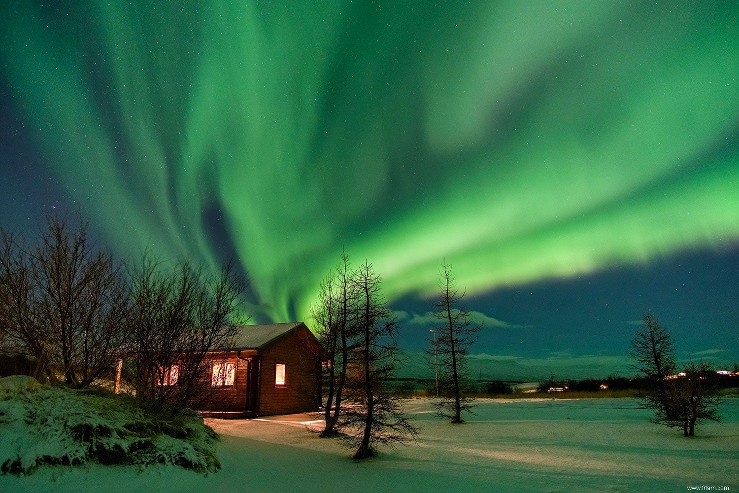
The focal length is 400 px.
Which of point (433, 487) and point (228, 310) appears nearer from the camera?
point (433, 487)

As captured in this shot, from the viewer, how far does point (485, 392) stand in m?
51.9

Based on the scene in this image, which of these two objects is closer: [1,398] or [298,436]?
[1,398]

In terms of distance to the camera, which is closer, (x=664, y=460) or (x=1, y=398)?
(x=1, y=398)

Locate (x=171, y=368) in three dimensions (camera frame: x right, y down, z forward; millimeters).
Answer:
(-5429, 3325, 10984)

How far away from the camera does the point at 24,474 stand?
5.64 m

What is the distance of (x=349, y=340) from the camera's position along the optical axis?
14820 millimetres

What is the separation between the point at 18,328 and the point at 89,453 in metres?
4.81

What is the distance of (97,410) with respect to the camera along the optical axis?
7.56m

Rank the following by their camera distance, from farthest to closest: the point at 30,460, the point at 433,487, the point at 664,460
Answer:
1. the point at 664,460
2. the point at 433,487
3. the point at 30,460

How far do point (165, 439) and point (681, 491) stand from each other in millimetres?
10086

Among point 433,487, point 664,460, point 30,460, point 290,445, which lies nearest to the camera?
point 30,460

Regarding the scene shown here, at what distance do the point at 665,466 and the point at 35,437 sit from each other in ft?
43.2

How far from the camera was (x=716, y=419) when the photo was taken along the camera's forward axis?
14.5 metres

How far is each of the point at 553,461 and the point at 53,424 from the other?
1125cm

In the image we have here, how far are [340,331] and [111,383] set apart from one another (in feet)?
24.2

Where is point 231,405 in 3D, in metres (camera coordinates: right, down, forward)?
(-7.31, 8.40, 21.22)

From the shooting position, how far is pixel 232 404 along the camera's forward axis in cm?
2156

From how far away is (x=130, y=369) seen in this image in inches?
447

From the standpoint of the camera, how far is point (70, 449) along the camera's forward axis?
6.41m

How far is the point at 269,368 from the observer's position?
2325 cm

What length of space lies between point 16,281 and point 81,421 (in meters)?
4.87

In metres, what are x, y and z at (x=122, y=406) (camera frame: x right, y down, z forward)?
(-5.19, 3.37, 8.42)
